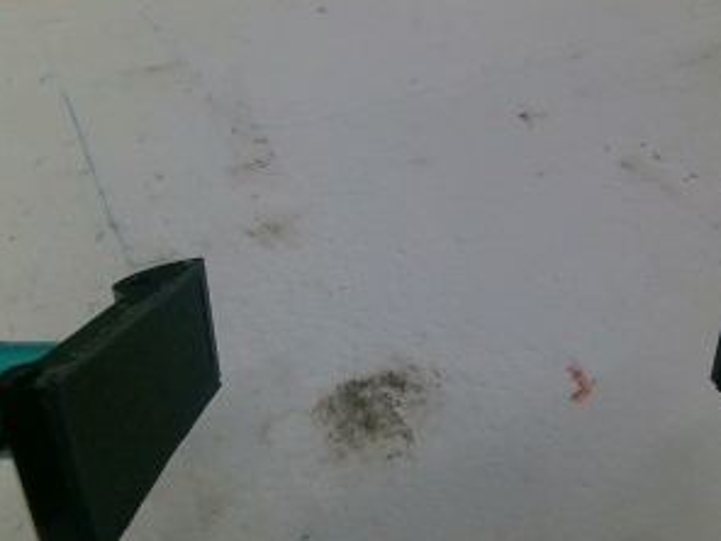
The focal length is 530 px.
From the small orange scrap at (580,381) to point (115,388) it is 11.3 centimeters.
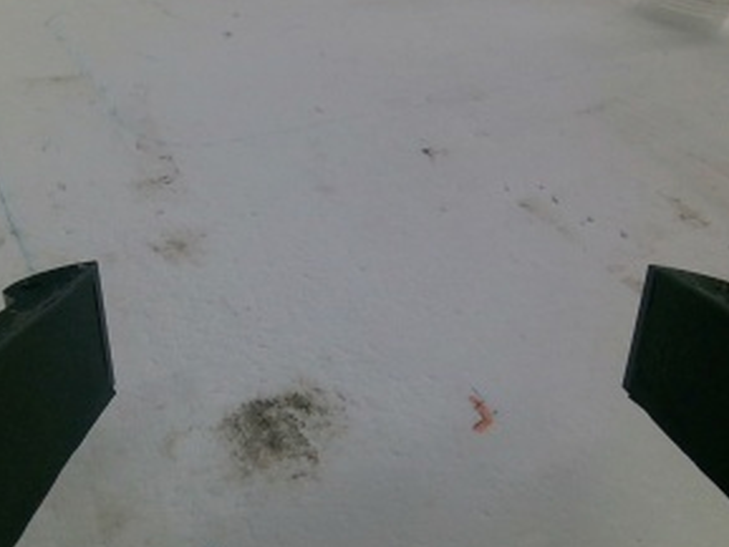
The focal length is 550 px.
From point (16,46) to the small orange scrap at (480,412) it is 28.4 centimeters.
